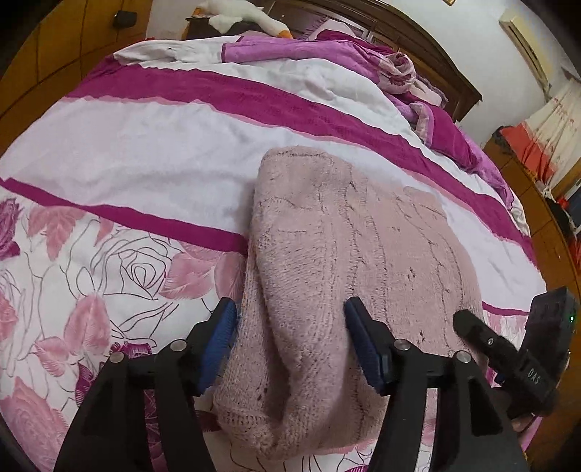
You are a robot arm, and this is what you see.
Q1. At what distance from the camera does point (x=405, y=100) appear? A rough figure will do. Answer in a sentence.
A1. Point (x=405, y=100) appears at a camera distance of 58 centimeters.

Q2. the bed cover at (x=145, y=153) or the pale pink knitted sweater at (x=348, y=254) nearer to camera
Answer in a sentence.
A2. Out of the bed cover at (x=145, y=153) and the pale pink knitted sweater at (x=348, y=254), closest to the camera is the pale pink knitted sweater.

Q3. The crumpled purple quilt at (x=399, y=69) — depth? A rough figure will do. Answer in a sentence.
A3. The estimated depth of the crumpled purple quilt at (x=399, y=69) from the camera is 43 centimeters.

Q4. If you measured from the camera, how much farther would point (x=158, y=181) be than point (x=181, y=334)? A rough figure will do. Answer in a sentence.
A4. The additional distance from the camera to point (x=158, y=181), beyond point (x=181, y=334), is 4 centimeters.

